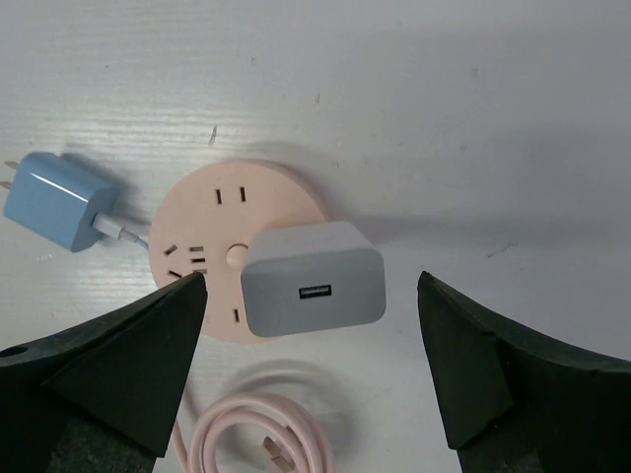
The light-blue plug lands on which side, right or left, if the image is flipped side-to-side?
right
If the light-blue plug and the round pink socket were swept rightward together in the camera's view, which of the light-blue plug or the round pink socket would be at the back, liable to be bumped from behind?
the light-blue plug
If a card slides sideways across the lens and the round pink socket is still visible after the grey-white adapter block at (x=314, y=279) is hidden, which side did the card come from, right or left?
right
